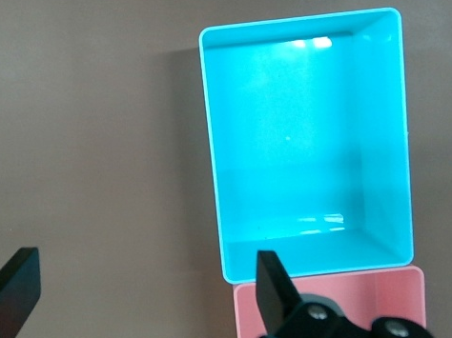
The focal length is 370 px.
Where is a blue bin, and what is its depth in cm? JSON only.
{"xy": [305, 91], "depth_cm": 53.4}
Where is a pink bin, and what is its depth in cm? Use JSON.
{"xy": [367, 294], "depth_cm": 55.8}
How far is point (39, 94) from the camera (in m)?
0.544
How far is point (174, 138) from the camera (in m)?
0.548
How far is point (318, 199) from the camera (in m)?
0.543
